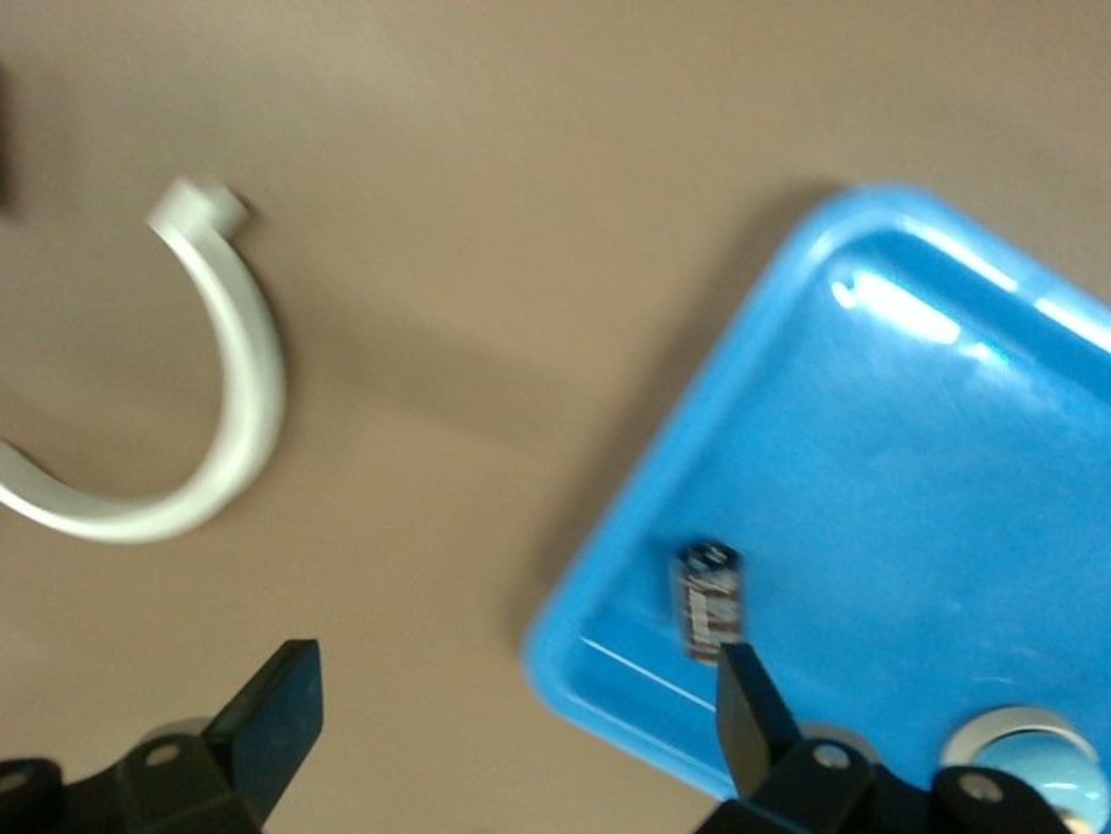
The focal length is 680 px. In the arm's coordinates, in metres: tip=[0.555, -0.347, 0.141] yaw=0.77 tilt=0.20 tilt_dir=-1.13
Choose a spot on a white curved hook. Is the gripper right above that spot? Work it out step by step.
White curved hook: at (250, 424)
Where the gripper would land: (558, 472)
Gap right in the picture ~ -0.130 m
Gap up in the picture ~ 0.028 m
Picture right, in the arm's axes = (cos(yaw), sin(yaw)) = (cos(0.77), sin(0.77)) = (0.718, 0.696)
Picture up, in the arm's axes = (-sin(yaw), cos(yaw)) = (-0.696, 0.718)
Move = gap right * picture right + gap up * picture up = -0.130 * (0.718, 0.696) + 0.028 * (-0.696, 0.718) = (-0.113, -0.070) m
Goal = tip + move = (0.555, -0.347) + (-0.113, -0.070) = (0.442, -0.417) m
Distance to move = sqrt((-0.113)**2 + (-0.070)**2) = 0.133 m
Lined up (within 0.02 m)? 0.133 >= 0.02, so no
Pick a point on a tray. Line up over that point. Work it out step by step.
Tray: at (903, 436)
Where the gripper would land: (558, 472)
Gap right in the picture ~ 0.150 m
Gap up in the picture ~ 0.018 m
Picture right, in the arm's axes = (cos(yaw), sin(yaw)) = (cos(0.77), sin(0.77)) = (0.718, 0.696)
Picture up, in the arm's axes = (-sin(yaw), cos(yaw)) = (-0.696, 0.718)
Move = gap right * picture right + gap up * picture up = 0.150 * (0.718, 0.696) + 0.018 * (-0.696, 0.718) = (0.095, 0.117) m
Goal = tip + move = (0.555, -0.347) + (0.095, 0.117) = (0.650, -0.230) m
Distance to move = sqrt(0.095**2 + 0.117**2) = 0.151 m
Lined up before moving (within 0.02 m)? 0.151 >= 0.02, so no
